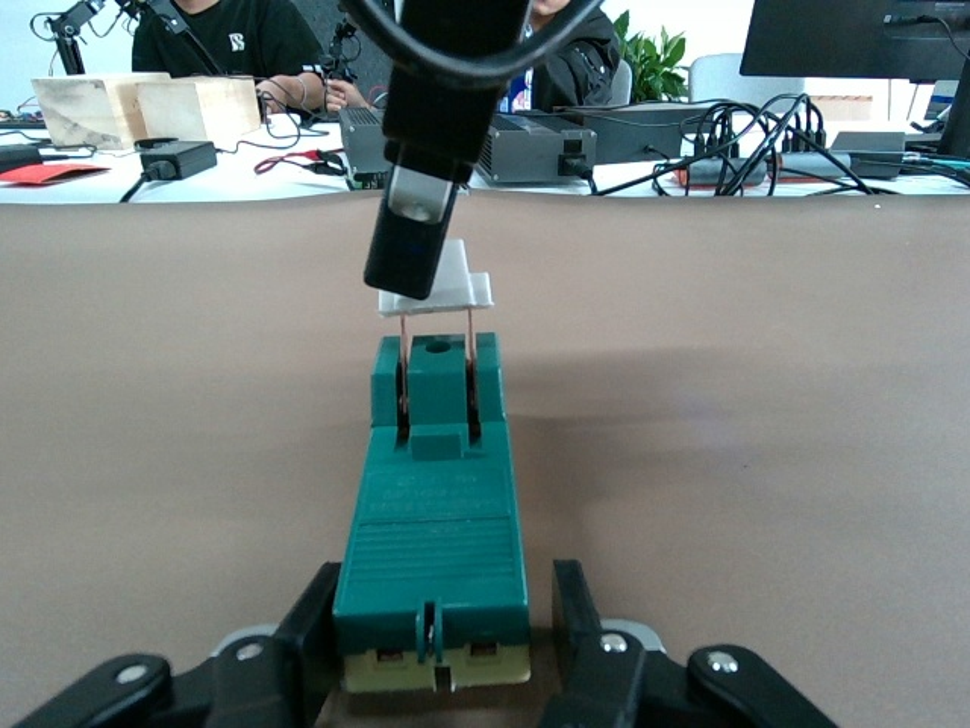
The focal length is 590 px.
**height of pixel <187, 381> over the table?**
0.0 cm

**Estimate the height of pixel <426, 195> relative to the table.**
9.8 cm

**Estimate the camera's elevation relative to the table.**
13.3 cm

